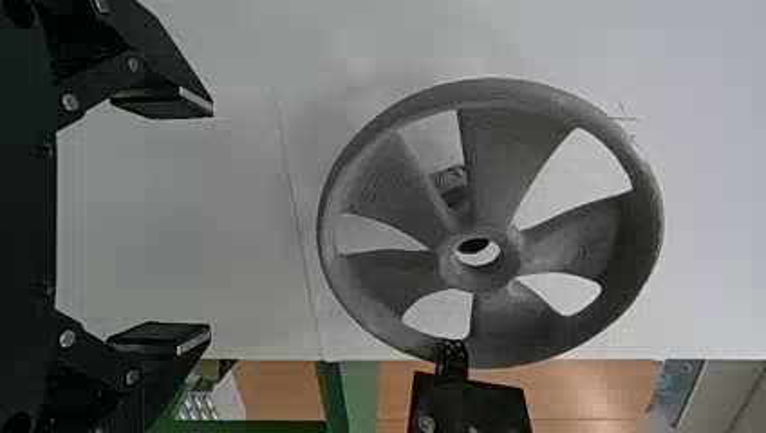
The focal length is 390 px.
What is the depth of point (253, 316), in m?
0.569
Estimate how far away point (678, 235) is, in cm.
46.9
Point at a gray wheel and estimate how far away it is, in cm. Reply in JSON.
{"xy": [597, 244], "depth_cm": 34.0}
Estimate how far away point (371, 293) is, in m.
0.407
